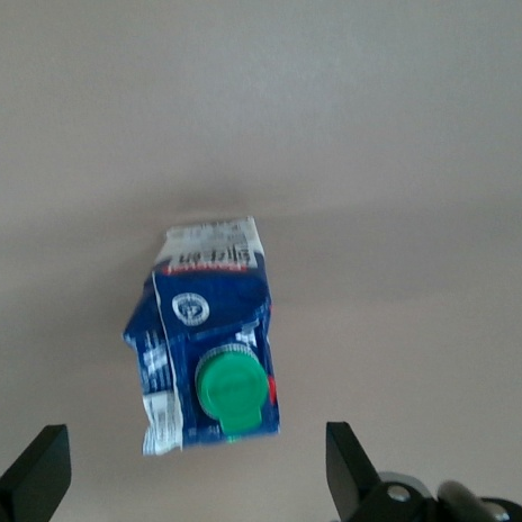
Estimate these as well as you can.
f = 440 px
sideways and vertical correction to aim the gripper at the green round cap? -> 1.4 cm to the right and 0.7 cm up, roughly.
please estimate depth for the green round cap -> Its depth is about 19.4 cm.
